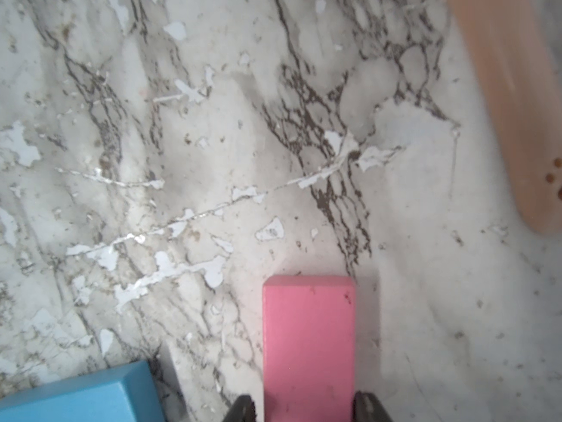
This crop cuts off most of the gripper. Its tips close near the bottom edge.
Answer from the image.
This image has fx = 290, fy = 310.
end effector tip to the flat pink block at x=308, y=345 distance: 2.4 centimeters
